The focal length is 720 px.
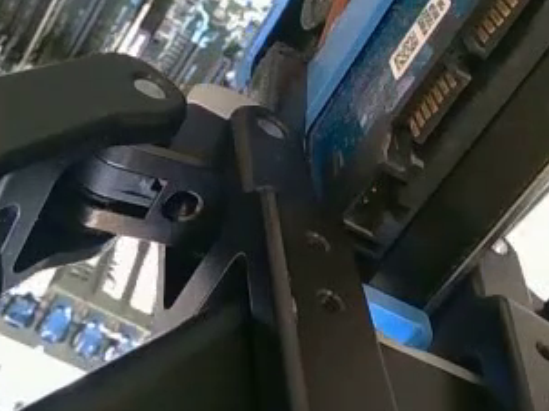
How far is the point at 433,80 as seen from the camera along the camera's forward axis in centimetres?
10.5

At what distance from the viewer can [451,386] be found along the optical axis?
94 millimetres

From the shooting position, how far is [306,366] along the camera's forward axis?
0.075 metres

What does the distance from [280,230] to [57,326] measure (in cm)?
35.2

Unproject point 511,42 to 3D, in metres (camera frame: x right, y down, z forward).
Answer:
(0.033, -0.023, 0.097)

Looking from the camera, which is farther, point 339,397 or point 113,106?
point 113,106

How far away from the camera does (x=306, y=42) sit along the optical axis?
0.531 ft

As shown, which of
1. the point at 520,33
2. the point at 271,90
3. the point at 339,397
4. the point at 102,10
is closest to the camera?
the point at 339,397

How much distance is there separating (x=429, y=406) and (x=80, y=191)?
57 millimetres

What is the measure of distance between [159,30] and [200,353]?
15.35 inches

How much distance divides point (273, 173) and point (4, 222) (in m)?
0.037

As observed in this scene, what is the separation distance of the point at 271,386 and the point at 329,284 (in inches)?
0.67

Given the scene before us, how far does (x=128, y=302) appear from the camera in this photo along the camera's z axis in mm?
446

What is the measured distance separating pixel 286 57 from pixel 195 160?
5.6 cm

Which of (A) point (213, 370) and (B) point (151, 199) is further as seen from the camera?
(B) point (151, 199)

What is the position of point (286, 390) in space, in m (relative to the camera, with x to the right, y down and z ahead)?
(0.001, 0.018, 0.073)

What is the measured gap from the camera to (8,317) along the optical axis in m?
0.410

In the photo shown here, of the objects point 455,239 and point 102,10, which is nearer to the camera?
point 455,239

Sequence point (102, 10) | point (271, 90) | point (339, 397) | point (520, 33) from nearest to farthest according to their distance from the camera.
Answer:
1. point (339, 397)
2. point (520, 33)
3. point (271, 90)
4. point (102, 10)

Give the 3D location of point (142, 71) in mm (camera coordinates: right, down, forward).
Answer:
(-20, -21, 111)

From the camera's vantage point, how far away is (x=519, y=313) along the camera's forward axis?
0.340ft

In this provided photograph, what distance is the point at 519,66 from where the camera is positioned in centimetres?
9.7

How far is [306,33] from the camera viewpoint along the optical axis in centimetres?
16.4
